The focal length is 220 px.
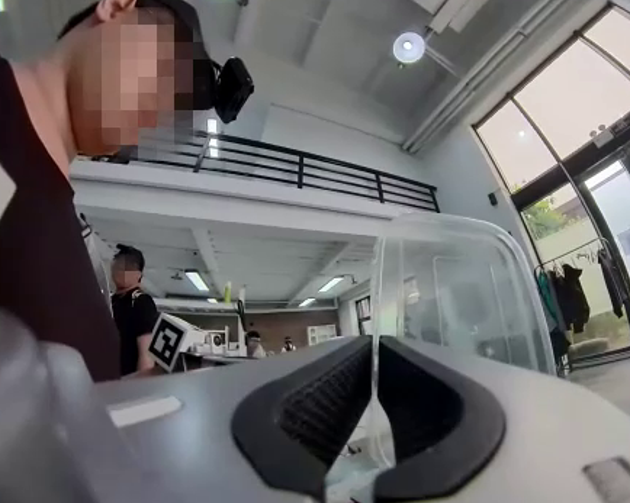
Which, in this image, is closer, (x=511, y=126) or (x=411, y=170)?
(x=511, y=126)

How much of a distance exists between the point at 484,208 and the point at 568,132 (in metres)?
1.750

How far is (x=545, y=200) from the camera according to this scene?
73.88 inches

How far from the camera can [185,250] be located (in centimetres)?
349.0

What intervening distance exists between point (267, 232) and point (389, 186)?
218.9 cm

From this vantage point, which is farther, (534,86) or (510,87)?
(510,87)

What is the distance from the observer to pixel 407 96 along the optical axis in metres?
3.821

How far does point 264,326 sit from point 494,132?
7.179 m

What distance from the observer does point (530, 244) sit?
207.2cm

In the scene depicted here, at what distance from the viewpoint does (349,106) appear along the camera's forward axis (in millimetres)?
3826

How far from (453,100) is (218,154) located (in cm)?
395.5

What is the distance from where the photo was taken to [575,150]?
1.342 metres

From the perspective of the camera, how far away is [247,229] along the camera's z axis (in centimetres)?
233.8

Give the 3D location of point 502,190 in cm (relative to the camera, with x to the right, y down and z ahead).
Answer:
(275.9, -89.3, 237.7)

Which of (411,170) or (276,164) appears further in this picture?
(411,170)

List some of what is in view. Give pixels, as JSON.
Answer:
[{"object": "upright clear lid", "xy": [452, 293]}]

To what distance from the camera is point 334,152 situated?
11.309ft

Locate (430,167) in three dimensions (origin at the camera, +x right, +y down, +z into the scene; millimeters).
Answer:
(2321, -1752, 3845)
